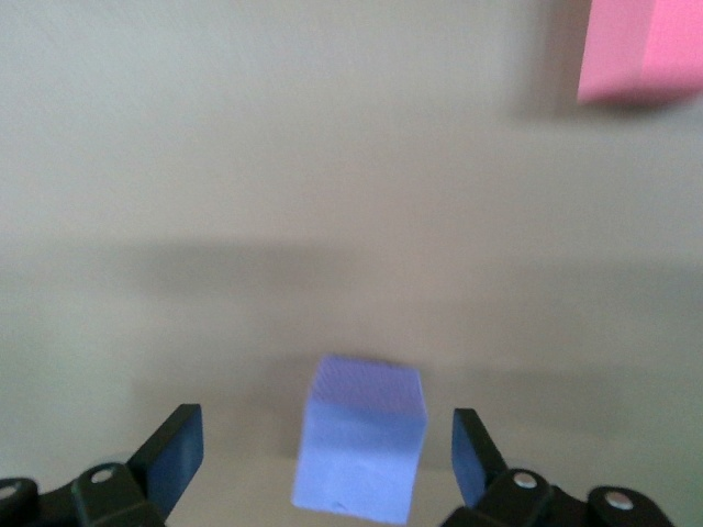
Should the arm shift up or down, in the image from its camera, to be aimed at the pink block at pixel <643, 54>?
Answer: Up.
What lateral offset do the fingertips have to make up to be aligned with the light blue block at pixel <365, 425>? [millimeters] Roughly is fine.
Answer: I'd say 15 millimeters to the right.
Is the pink block at pixel <643, 54> found on the right side of the jaws from the camera's view? (Y/N)
Answer: Y
What's the range from the camera to the pink block at pixel <643, 54>? [millimeters] Roughly is fine.
Answer: It's roughly 156 millimeters from the lens.
